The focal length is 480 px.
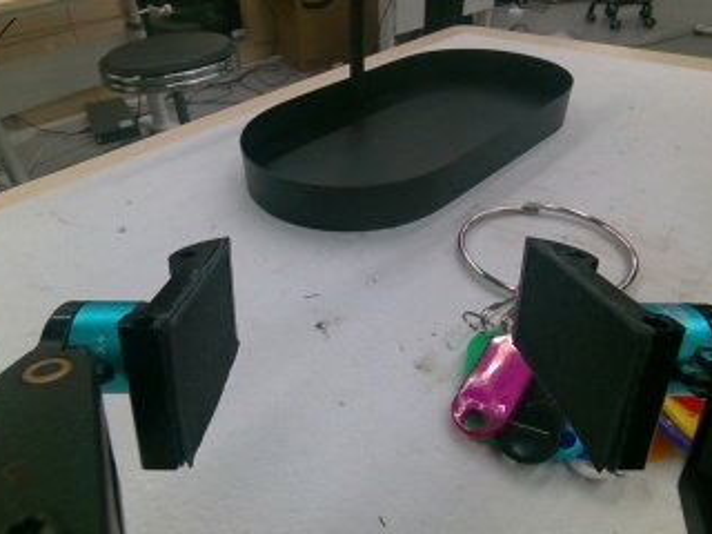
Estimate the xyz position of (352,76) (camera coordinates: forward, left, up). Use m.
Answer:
(0.393, 0.003, 0.155)

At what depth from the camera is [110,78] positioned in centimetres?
99.4

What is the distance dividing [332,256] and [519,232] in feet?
0.350

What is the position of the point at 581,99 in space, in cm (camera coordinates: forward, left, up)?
(43.6, -20.0, 14.9)

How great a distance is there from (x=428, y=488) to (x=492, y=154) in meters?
0.224

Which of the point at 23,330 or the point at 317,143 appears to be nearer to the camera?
the point at 23,330

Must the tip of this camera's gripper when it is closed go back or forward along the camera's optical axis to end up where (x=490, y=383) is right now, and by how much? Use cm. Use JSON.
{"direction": "forward", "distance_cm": 6.5}

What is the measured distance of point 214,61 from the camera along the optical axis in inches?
40.88

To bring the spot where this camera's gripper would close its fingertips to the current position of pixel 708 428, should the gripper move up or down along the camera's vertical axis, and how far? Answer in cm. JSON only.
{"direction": "down", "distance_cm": 1.7}

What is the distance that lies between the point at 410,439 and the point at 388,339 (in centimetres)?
4.9

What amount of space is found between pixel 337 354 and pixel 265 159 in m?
0.194

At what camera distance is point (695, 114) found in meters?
0.401

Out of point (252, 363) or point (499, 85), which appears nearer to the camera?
point (252, 363)

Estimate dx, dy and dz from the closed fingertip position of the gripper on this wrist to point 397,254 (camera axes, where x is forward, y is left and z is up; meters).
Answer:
(0.148, -0.017, 0.013)

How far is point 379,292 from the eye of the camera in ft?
0.779

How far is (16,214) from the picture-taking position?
1.007 ft

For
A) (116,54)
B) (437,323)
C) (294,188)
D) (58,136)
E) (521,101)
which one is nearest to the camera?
(437,323)

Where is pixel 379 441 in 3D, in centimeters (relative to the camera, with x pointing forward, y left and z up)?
(17.4, -0.8, -6.3)

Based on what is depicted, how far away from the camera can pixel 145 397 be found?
74mm

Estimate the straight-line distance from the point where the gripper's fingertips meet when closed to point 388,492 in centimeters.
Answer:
8.3

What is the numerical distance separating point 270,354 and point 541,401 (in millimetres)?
108

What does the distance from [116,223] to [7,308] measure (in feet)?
0.269

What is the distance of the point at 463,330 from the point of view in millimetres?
217

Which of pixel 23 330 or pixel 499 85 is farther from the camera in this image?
pixel 499 85

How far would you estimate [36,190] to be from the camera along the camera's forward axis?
0.335 metres

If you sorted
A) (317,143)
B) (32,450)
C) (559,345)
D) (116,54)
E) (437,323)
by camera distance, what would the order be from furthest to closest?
(116,54)
(317,143)
(437,323)
(559,345)
(32,450)

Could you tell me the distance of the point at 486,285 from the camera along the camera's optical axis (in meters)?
0.240
